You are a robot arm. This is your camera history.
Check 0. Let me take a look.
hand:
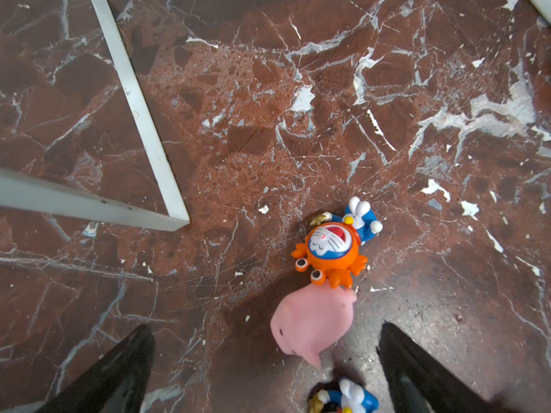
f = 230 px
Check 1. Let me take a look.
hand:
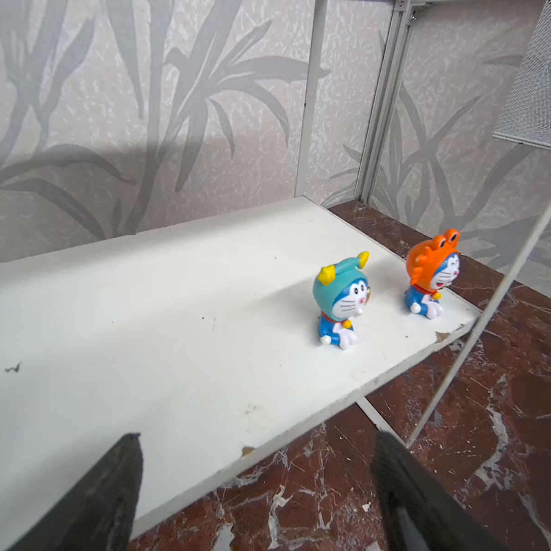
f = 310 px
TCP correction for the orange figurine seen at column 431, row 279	right by 10 centimetres; up by 1 centimetre
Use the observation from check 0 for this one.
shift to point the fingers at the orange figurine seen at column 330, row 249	right by 3 centimetres; up by 1 centimetre
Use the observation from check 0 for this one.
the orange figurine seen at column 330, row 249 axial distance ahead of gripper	4 centimetres
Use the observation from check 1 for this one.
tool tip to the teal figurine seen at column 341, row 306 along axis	7 centimetres
